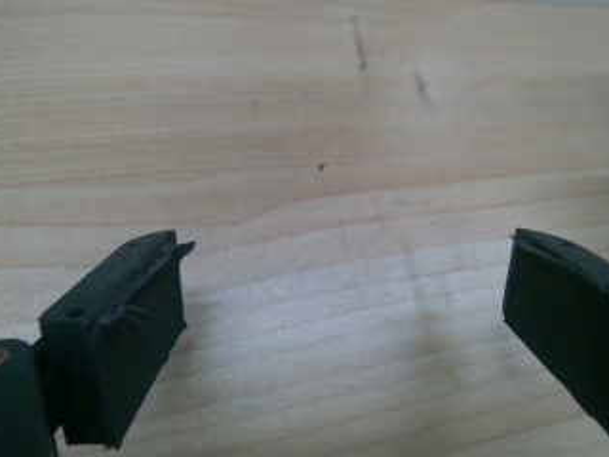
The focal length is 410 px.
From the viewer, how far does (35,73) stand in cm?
13.5

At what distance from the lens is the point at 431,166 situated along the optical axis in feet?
0.451

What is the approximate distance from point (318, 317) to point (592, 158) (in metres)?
0.116

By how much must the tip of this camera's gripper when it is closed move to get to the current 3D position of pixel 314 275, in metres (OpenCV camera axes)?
(-0.006, 0.007, 0.005)

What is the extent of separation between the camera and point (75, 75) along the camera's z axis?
137mm

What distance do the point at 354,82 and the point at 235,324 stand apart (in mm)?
96

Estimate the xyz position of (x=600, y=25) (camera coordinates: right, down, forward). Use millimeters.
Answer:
(130, -89, 180)

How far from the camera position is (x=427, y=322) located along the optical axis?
115mm

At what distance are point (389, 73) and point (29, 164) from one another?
0.411 feet

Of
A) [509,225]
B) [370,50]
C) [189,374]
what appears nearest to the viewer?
[189,374]

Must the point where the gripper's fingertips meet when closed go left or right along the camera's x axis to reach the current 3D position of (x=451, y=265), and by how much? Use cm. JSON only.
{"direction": "right", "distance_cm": 3.5}

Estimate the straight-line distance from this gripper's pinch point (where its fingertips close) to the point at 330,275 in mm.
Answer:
9

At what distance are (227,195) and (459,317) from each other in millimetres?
76

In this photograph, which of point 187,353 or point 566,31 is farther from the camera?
point 566,31

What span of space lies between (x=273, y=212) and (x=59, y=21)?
108mm

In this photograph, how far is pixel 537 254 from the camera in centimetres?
8.5

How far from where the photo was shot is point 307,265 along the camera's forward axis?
11.8 centimetres

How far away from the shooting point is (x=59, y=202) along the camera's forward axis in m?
0.117

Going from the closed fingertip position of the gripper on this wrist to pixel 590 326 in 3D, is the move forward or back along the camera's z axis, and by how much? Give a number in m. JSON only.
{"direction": "back", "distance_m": 0.040}

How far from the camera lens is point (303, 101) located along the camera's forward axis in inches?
5.62

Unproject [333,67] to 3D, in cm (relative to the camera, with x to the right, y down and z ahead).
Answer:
(1.1, -6.0, 15.2)

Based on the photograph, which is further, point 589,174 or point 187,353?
point 589,174

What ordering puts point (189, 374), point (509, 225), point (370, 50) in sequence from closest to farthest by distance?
1. point (189, 374)
2. point (509, 225)
3. point (370, 50)

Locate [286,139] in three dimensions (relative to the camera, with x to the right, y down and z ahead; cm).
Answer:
(-0.6, -2.9, 13.5)

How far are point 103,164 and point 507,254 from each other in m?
0.126

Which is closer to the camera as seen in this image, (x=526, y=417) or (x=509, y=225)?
(x=526, y=417)

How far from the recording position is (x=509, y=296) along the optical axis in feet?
0.319
